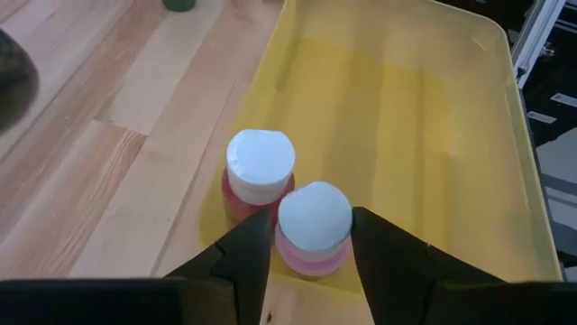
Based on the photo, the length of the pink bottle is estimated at 1.4 in.
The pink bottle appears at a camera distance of 3.9 in.
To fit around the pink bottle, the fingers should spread 1.0 in.
